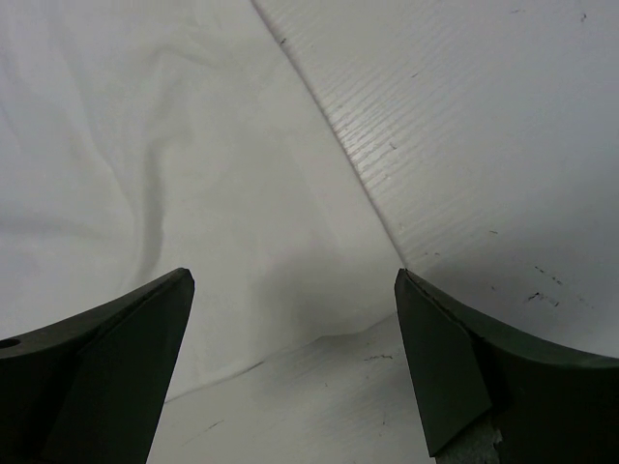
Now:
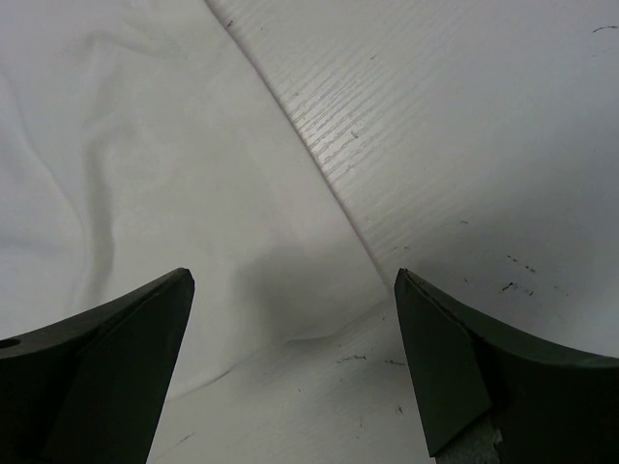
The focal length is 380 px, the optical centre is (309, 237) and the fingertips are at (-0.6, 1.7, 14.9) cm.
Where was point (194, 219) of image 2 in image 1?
[238, 218]
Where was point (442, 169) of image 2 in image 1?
[474, 182]
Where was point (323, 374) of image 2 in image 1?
[350, 371]
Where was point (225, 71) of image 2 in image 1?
[277, 83]
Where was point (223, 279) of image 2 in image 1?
[261, 275]
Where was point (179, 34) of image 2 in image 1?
[237, 49]
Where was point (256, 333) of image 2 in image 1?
[288, 328]
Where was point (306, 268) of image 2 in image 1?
[339, 268]
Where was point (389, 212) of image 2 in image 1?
[422, 219]
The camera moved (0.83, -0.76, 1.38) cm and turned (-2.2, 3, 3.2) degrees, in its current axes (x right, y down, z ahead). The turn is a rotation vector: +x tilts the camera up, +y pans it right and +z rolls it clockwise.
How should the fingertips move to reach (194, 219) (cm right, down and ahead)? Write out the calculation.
Same point in image 1: (238, 218)
Lens distortion: small
Without the rotation = (238, 218) rotated by (2.2, -3, -3.2) degrees = (216, 208)
Shift in x = 216 - 194 = 22 px
Pixels from centre = 216 - 309 = -93 px
Depth = (focal length * move right - pixels from centre * move ahead) / shift = (380 * 0.83 - (-93) * 1.38) / 22 = (315.4 - (-128.34)) / 22 = 443.74 / 22 = 20.2 cm
Right of the camera = (x - centre x) * depth / focal length = (194 - 309) * 20.2 / 380 = -6.1 cm
Down from the camera = (y - centre y) * depth / focal length = (219 - 237) * 20.2 / 380 = -1.0 cm
From the fingertips = (right, down, depth) - fingertips = (-6.1, -1.0, 20.2) - (-0.6, 1.7, 14.9) = (-5.5, -2.7, 5.3) cm
Between the fingers? no
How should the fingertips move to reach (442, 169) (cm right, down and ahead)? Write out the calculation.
Same point in image 1: (474, 182)
Lens distortion: small
Without the rotation = (474, 182) rotated by (2.2, -3, -3.2) degrees = (448, 160)
Shift in y = 160 - 169 = -9 px, too small to triangulate
Depth ≈ 17.7 cm
Right of the camera = (x - centre x) * depth / focal length = (442 - 309) * 17.7 / 380 = 6.2 cm
Down from the camera = (y - centre y) * depth / focal length = (169 - 237) * 17.7 / 380 = -3.2 cm
From the fingertips = (right, down, depth) - fingertips = (6.2, -3.2, 17.7) - (-0.6, 1.7, 14.9) = (6.8, -4.9, 2.8) cm
Between the fingers? no
